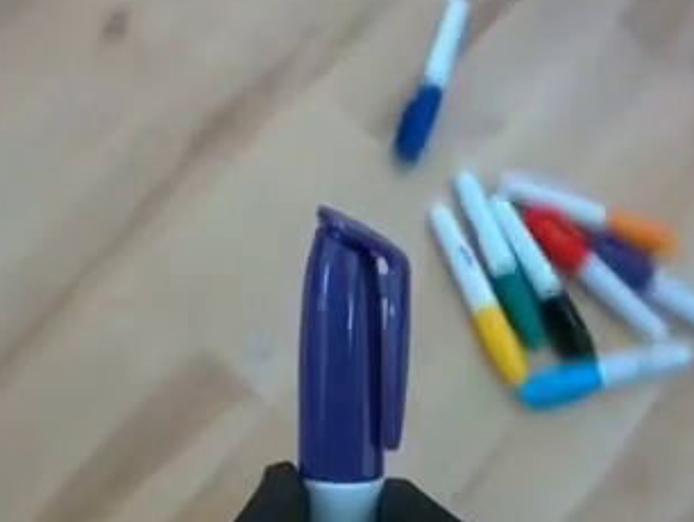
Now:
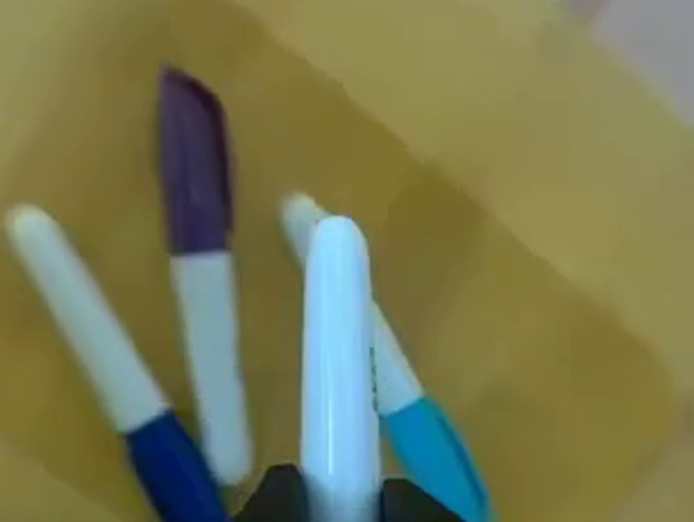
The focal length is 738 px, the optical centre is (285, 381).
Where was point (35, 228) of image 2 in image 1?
out of view
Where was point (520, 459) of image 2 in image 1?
out of view
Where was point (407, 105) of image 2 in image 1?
out of view
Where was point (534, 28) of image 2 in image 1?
out of view
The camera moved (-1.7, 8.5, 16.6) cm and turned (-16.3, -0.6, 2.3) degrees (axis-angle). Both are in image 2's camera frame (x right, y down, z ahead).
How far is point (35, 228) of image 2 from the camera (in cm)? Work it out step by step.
In image 1: out of view, so can't triangulate
Depth by eye ≈ 15.6 cm
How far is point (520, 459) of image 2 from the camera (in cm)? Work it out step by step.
In image 1: out of view, so can't triangulate
Depth by eye ≈ 18.0 cm
